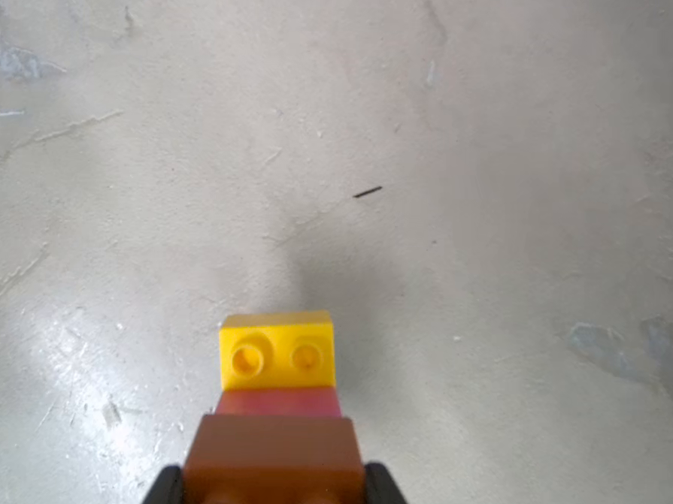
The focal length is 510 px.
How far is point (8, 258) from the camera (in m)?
0.204
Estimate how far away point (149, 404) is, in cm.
20.2
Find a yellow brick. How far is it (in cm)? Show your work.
Pixel: (276, 350)
Edge pixels: (220, 353), (333, 348)
Apparent span = sqrt((333 - 220)**2 + (353 - 348)**2) = 113 px
True span ~ 3.3 cm
Distance from the camera = focal length * true span / apparent span = 510 * 3.3 / 113 = 14.9 cm
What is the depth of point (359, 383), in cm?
20.0
